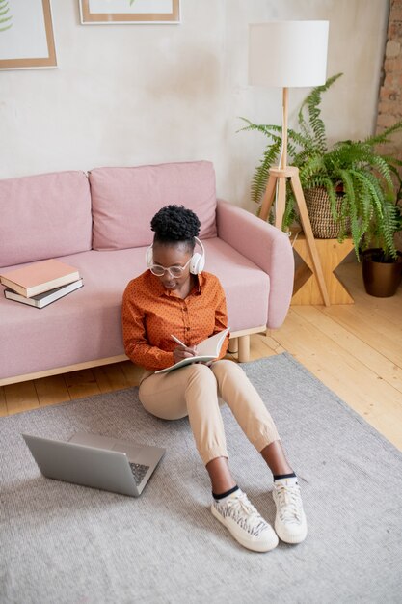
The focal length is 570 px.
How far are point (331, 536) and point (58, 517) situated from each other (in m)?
0.84

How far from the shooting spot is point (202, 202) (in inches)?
112

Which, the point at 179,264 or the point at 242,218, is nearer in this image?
the point at 179,264

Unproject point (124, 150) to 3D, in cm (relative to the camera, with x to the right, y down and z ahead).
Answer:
(-39, -79, 293)

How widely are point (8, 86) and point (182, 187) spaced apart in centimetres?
93

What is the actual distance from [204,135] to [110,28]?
707mm

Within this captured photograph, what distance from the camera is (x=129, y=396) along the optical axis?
237cm

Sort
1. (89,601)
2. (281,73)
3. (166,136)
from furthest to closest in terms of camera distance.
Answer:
(166,136) > (281,73) > (89,601)

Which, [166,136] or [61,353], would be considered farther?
[166,136]

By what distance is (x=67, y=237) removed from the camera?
264 cm

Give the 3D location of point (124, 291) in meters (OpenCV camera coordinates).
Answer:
(-0.28, -0.04, 2.10)

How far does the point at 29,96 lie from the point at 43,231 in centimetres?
66

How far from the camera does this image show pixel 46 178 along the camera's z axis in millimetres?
2631

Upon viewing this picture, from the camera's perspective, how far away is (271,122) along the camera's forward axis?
3.18 metres

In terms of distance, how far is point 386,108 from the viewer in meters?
3.32

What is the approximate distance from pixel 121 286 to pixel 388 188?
1.79 metres

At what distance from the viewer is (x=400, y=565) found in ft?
5.22

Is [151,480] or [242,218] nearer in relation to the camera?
[151,480]

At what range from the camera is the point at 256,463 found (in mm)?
1974

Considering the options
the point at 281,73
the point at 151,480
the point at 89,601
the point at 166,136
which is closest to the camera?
the point at 89,601

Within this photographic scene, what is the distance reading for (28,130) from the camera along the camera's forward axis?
2.72 meters

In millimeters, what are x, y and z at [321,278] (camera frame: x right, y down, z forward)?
(653, -128, 3062)

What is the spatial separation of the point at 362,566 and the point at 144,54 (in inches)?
95.6
